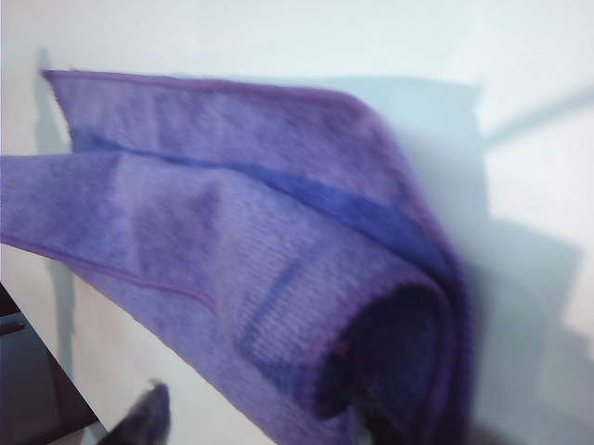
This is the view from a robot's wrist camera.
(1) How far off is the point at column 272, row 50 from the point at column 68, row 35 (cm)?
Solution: 21.2 centimetres.
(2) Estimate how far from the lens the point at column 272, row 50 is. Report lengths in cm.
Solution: 14.4 centimetres.
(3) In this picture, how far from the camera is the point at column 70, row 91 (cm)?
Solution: 27.7 centimetres.
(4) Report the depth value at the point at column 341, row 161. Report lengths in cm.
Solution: 12.8 centimetres.
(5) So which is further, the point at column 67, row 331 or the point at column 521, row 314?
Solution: The point at column 67, row 331.
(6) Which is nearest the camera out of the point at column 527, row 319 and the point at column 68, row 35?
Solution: The point at column 527, row 319.
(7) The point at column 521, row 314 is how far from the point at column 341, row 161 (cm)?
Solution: 6.3 centimetres.
